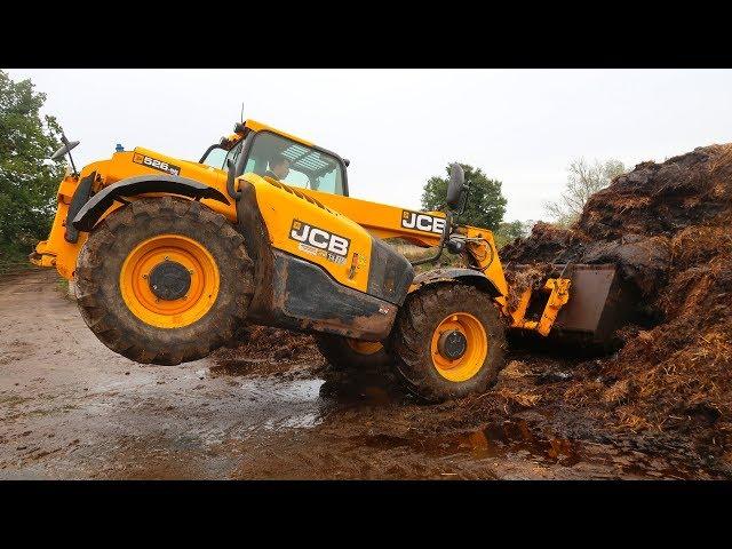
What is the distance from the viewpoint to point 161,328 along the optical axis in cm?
336

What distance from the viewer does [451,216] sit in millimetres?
4859

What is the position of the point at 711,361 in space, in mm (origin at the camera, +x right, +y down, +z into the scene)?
(2733, 691, 4023)

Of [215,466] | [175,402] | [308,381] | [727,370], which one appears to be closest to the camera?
[215,466]

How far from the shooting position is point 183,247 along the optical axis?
3.51m

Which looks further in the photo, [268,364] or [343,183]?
[268,364]

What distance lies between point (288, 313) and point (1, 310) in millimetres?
10133

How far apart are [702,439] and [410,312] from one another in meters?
2.28

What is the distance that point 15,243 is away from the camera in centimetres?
1991

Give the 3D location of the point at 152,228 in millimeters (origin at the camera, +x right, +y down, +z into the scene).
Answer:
(-1402, -304, 3348)

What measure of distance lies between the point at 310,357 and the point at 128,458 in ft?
12.2

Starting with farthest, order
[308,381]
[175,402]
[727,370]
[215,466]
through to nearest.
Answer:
[308,381] → [175,402] → [727,370] → [215,466]

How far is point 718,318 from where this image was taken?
14.9 feet

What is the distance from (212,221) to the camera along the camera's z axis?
3.49m

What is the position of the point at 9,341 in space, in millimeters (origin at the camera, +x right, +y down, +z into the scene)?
(-5448, 1023, 7789)

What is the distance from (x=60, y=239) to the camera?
12.0 feet

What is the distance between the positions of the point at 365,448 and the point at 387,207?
2.52m

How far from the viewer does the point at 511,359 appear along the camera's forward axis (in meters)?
6.24

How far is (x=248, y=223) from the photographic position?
151 inches

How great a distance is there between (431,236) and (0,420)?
13.5 feet

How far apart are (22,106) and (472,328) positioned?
24.8m

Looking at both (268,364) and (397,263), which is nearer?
(397,263)

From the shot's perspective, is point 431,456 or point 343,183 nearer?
point 431,456
